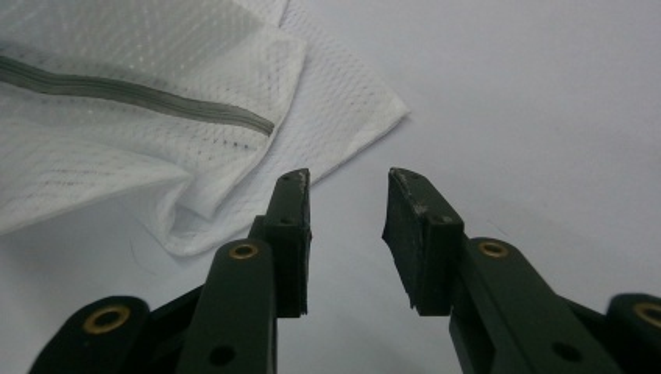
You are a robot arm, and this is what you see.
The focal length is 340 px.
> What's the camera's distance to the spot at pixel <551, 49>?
The spot at pixel <551, 49> sits about 7.8in away.
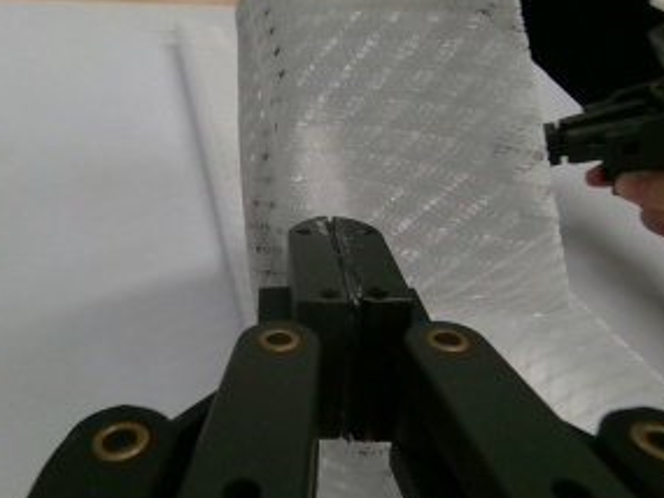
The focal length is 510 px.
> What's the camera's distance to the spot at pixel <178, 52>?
The spot at pixel <178, 52> sits about 12.4in away.
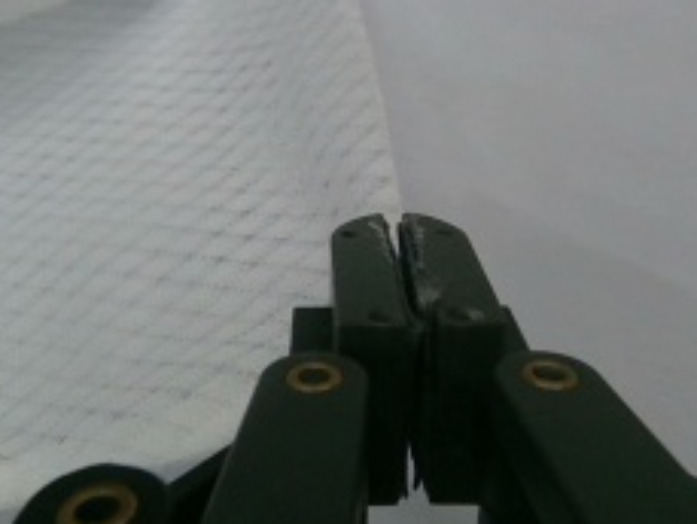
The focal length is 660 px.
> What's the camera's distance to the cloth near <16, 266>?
The cloth near <16, 266> sits about 6.2in away.
